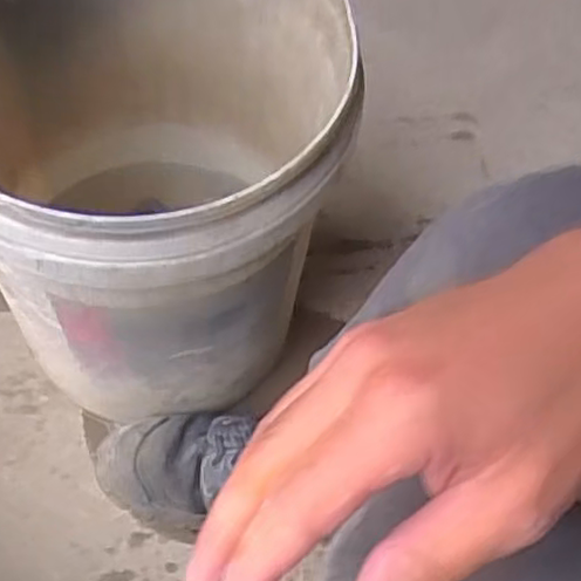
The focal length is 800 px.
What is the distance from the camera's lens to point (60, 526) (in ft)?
2.345

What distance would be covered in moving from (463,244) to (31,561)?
532 mm

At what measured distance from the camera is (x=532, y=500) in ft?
0.698

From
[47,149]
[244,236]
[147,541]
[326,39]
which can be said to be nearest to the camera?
[244,236]

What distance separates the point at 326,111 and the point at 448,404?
19.78 inches

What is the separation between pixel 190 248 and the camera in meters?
0.479

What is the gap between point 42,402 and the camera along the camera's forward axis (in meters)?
0.769

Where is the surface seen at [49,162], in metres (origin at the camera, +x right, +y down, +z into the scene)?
(-0.237, -0.126, 0.788)

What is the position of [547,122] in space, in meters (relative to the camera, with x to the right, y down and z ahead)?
(0.305, -0.198, 1.002)

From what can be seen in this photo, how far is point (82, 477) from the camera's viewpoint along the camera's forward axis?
0.734 metres

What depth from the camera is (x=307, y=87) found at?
0.683 meters

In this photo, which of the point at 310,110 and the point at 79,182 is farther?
the point at 79,182

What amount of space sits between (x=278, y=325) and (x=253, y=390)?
101mm

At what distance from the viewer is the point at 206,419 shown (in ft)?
2.339

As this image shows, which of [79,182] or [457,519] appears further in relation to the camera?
[79,182]

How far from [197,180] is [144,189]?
5.8cm

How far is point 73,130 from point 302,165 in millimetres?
363

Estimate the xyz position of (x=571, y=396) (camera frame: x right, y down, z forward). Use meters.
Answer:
(0.075, 0.029, 0.218)

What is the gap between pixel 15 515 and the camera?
0.717 metres

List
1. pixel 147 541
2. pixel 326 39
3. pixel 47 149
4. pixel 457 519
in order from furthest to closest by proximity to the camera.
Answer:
pixel 47 149
pixel 147 541
pixel 326 39
pixel 457 519

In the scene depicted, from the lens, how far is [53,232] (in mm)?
462

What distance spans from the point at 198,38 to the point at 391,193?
28.2 centimetres

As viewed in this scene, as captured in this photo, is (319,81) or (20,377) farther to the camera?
(20,377)
